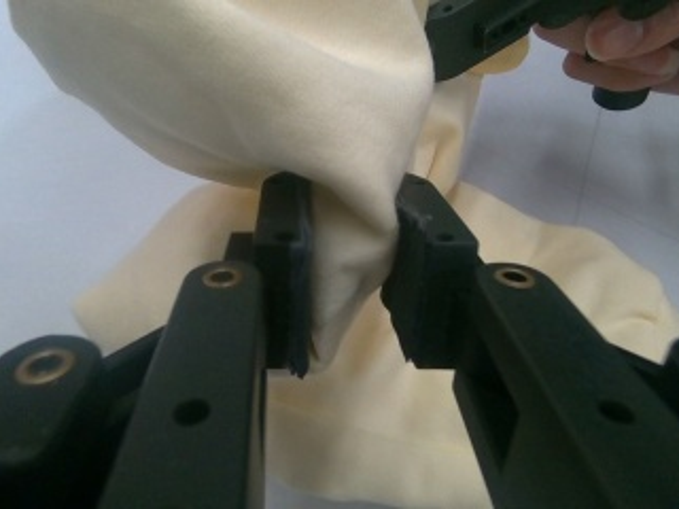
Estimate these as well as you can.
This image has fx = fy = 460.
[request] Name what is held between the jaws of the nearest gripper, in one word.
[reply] Fabric
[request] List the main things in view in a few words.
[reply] Cream fabric, black grippers, a hand, white surface
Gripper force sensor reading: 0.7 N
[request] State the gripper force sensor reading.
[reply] 0.7 N
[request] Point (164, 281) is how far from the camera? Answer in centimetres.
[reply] 16.5 centimetres.
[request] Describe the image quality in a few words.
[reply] Slightly blurry and low resolution
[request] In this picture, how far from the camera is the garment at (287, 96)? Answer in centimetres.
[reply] 8.4 centimetres.
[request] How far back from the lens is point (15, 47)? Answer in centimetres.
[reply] 23.4 centimetres.
